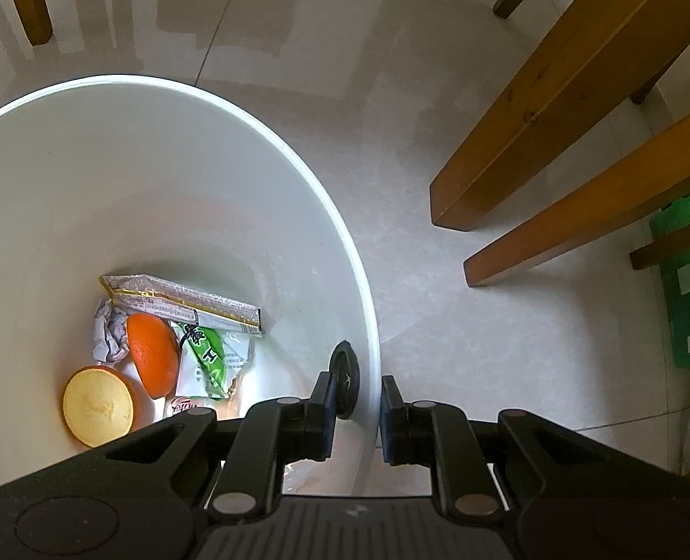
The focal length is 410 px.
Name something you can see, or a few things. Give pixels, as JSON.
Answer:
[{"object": "green wrapper", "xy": [211, 358]}, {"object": "white bin", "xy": [281, 154]}, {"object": "long foil wrapper", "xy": [182, 303]}]

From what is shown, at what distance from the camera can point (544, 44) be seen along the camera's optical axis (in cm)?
28.0

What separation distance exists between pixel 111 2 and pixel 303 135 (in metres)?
0.428

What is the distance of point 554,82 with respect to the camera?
0.872ft

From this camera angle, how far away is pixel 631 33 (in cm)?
19.3

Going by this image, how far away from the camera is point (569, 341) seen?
0.469m

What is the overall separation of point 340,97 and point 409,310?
0.284 metres

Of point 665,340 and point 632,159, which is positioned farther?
point 665,340

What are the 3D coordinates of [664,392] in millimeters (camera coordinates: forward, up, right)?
(498, -188, 525)

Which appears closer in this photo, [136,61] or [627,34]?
[627,34]

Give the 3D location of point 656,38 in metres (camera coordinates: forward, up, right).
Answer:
(0.186, 0.177, 0.219)

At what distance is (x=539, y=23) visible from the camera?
0.713 meters

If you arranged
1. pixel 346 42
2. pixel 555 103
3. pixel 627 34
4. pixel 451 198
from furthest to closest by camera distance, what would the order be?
pixel 346 42 > pixel 451 198 > pixel 555 103 > pixel 627 34

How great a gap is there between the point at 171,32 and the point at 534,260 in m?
0.550

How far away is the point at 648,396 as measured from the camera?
19.11 inches

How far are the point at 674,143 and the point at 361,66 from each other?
0.426 meters

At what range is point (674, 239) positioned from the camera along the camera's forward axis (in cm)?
47.3

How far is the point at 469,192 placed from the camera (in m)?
0.397
